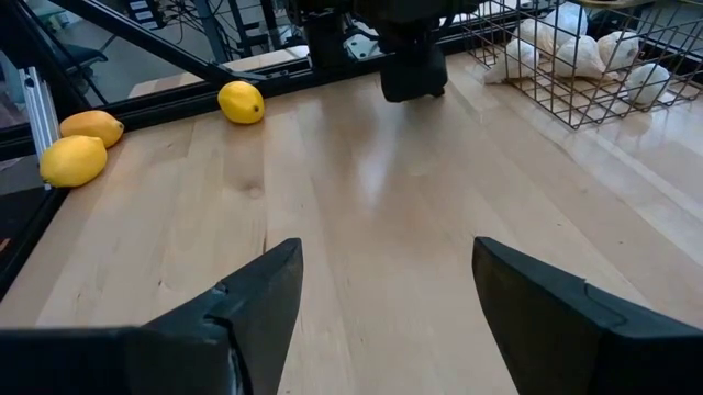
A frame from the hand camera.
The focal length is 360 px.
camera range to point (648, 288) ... 22.2 cm
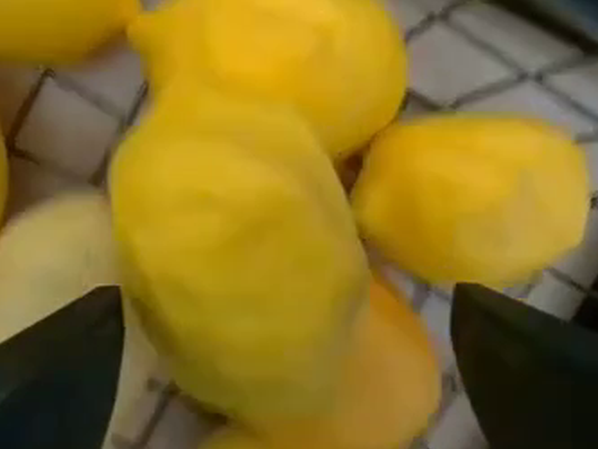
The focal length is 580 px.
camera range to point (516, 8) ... 18.2 cm
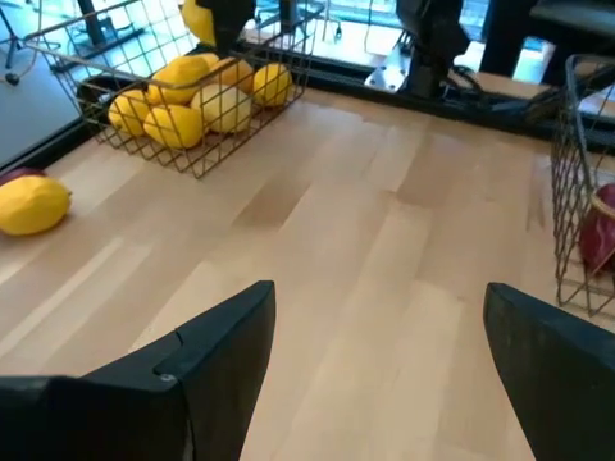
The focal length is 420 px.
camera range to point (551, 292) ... 36.0 cm
